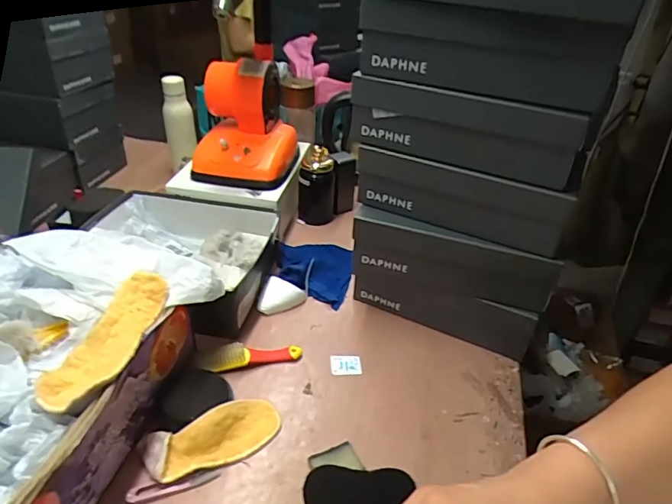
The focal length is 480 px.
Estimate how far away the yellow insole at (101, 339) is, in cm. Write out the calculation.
Opposite edges: (164, 279), (46, 411)
Actual size ≈ 20.3 cm
Apparent size = √((164 - 46)² + (411 - 279)²) = 177 px
Distance = focal length × actual size / apparent size = 480 × 20.3 / 177 = 55.1 cm
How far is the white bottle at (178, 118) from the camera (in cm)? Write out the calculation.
Opposite edges: (166, 75), (180, 168)
Actual size ≈ 21.5 cm
Apparent size = √((180 - 166)² + (168 - 75)²) = 94 px
Distance = focal length × actual size / apparent size = 480 × 21.5 / 94 = 109.8 cm
